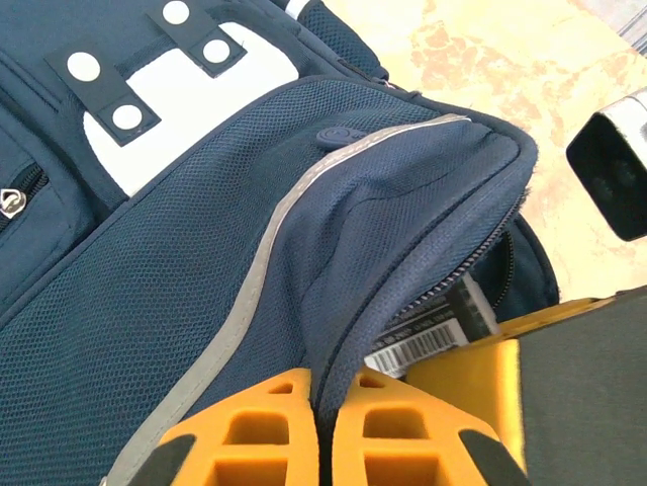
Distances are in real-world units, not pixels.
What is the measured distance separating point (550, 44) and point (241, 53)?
363 millimetres

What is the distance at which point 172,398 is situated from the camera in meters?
0.12

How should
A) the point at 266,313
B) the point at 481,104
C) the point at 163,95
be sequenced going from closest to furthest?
1. the point at 266,313
2. the point at 163,95
3. the point at 481,104

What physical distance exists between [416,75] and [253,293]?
30.8 cm

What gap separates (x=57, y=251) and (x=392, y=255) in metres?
0.15

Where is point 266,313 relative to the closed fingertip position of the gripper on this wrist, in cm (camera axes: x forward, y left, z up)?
(2.9, 1.8, 1.3)

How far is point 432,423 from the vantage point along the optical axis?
65mm

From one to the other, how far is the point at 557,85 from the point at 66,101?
1.355ft

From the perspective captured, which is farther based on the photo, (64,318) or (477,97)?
(477,97)

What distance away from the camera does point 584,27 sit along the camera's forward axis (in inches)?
16.40

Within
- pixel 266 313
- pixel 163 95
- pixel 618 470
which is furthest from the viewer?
pixel 163 95

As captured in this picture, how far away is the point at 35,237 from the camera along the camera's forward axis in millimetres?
164

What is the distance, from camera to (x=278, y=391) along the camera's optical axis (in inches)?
3.14

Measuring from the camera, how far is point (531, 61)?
38.6cm

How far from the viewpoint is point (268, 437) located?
0.07 m

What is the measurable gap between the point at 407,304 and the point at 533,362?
0.04m

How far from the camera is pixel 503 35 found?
0.39 meters

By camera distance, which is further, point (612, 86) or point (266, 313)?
point (612, 86)

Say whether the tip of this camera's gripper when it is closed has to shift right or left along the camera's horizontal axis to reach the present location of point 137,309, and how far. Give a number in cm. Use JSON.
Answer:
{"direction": "left", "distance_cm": 6.5}

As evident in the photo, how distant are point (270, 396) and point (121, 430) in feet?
0.26

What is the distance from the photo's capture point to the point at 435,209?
8.7cm

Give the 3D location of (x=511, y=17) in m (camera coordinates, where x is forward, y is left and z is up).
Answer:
(0.400, -0.195, 0.229)

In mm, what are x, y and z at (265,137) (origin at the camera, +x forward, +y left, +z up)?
(159, 22, 42)

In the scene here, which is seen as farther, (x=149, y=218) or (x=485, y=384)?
(x=149, y=218)

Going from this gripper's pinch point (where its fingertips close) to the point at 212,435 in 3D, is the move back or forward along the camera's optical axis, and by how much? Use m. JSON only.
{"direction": "back", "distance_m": 0.030}

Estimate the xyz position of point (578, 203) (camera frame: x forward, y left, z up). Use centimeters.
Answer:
(34.3, -22.6, 3.5)

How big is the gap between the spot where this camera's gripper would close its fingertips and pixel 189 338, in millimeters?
60
